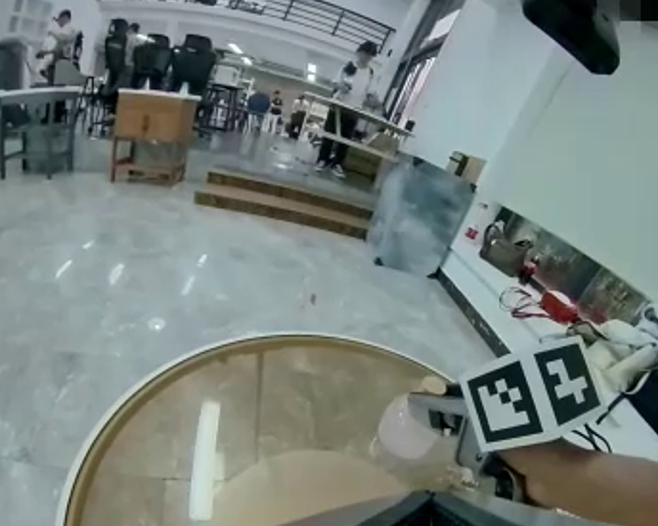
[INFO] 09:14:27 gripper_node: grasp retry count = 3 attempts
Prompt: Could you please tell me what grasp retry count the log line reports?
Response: 3 attempts

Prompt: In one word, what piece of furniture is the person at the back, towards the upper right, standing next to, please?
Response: Table

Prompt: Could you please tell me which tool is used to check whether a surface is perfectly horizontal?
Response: A spirit level

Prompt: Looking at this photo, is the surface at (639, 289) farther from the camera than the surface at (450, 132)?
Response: No.

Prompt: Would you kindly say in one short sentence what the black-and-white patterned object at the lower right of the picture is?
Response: It is a pair of square printed markers attached to the gripper.

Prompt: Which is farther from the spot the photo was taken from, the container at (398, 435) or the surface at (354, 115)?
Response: The surface at (354, 115).

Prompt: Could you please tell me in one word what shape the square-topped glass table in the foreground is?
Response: Round

